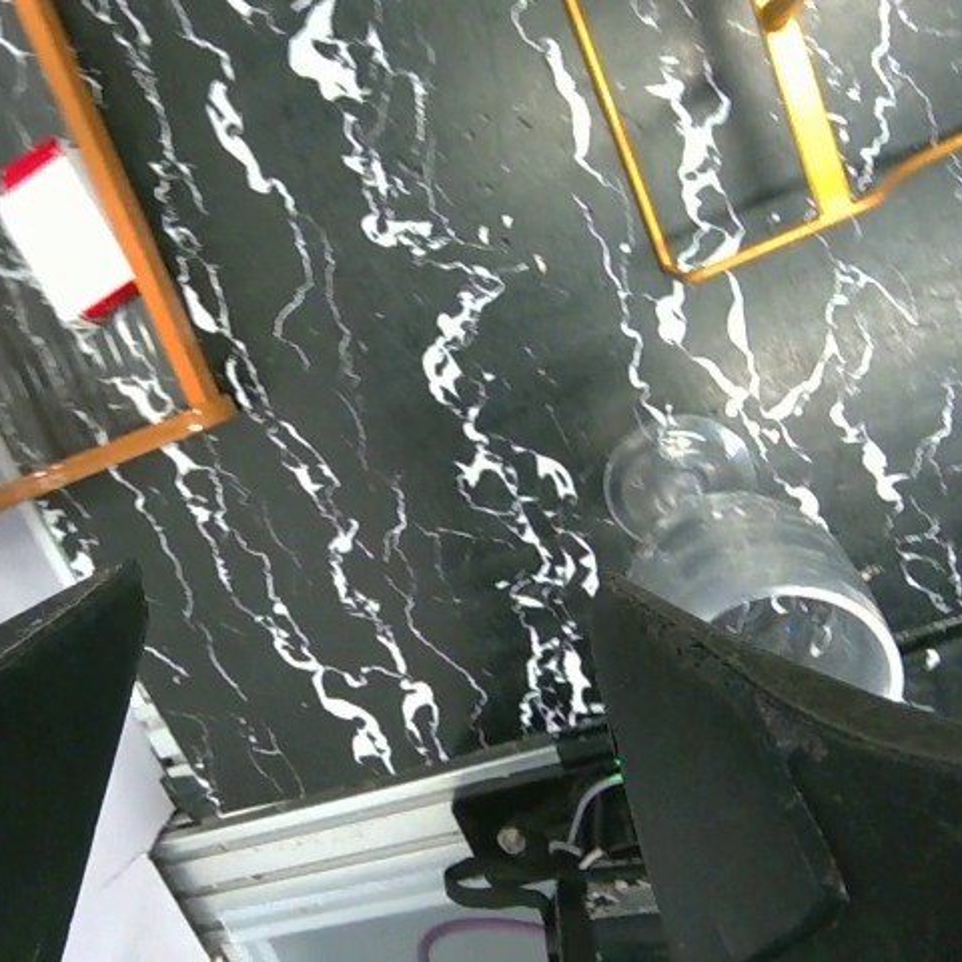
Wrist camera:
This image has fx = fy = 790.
the small white-and-red box at pixel (51, 211) span = 0.083 m
depth reading for the small white-and-red box at pixel (51, 211) = 0.373 m
